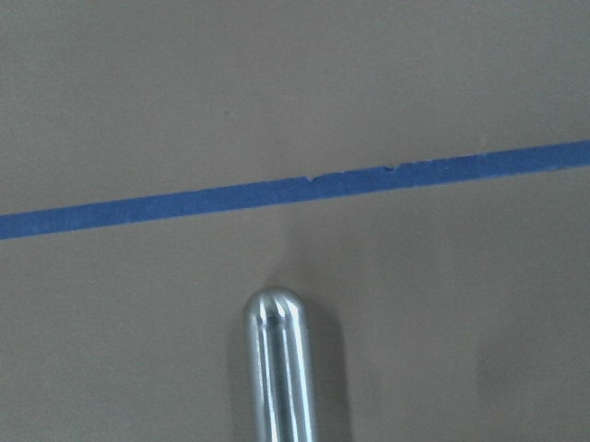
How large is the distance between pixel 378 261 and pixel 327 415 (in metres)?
0.066

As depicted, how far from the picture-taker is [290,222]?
173mm

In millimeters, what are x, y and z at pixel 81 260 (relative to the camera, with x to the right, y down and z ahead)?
(-88, 15, 176)

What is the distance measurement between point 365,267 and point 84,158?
12.2 cm

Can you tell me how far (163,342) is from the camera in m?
0.176

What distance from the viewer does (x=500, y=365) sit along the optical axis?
0.563 feet

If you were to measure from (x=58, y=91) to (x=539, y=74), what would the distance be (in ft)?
0.632

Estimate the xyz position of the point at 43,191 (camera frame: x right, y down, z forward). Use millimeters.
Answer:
(-103, -13, 175)

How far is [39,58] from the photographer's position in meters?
0.174

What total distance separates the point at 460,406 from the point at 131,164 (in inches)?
6.50

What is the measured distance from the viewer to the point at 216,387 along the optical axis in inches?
6.90

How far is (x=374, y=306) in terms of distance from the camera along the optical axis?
172 mm

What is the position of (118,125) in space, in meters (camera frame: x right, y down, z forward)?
(-0.072, -0.040, 0.174)

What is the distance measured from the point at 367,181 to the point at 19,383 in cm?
16.6

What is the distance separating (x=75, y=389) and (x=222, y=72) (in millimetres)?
144

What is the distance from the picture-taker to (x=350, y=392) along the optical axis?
0.173 metres

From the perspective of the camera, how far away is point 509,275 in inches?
6.72

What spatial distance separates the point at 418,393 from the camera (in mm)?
173
